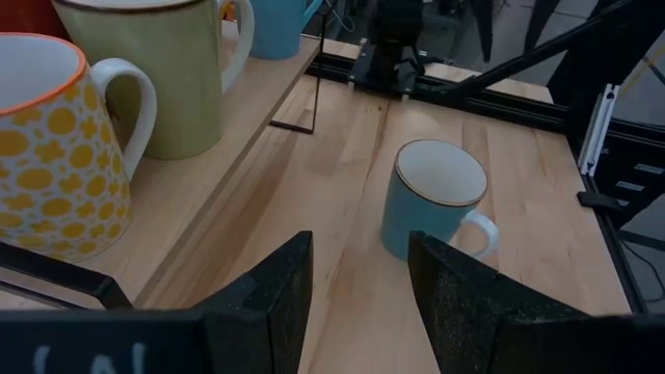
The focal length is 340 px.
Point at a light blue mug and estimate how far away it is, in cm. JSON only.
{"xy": [435, 203], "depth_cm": 31.8}
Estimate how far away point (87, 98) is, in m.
0.156
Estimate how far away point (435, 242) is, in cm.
9.5
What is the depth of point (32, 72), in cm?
17.5
